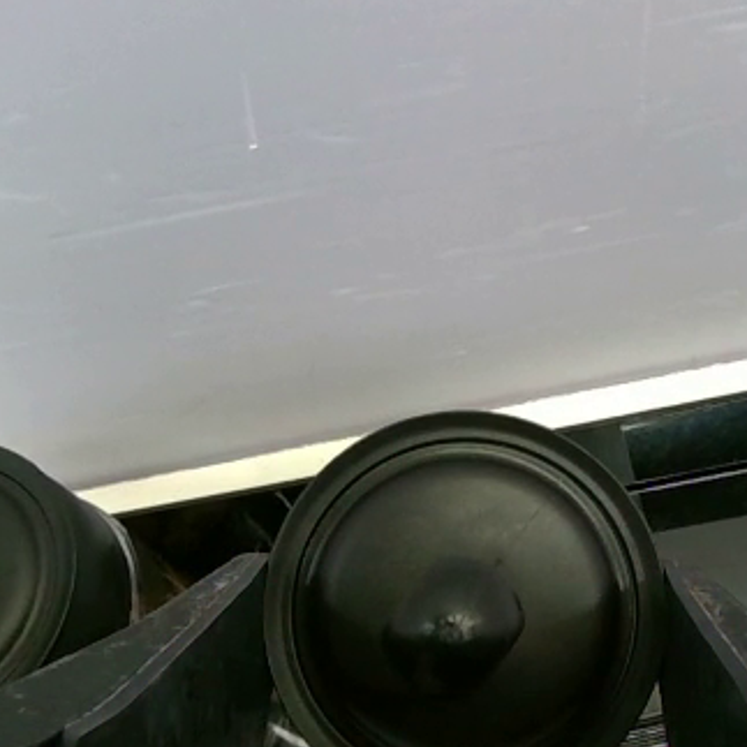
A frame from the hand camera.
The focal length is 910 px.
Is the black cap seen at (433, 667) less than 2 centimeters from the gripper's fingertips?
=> No.
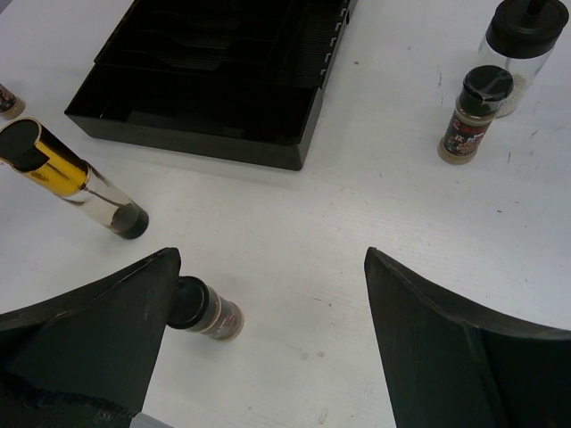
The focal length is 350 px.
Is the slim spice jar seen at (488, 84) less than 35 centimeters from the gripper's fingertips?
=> Yes.
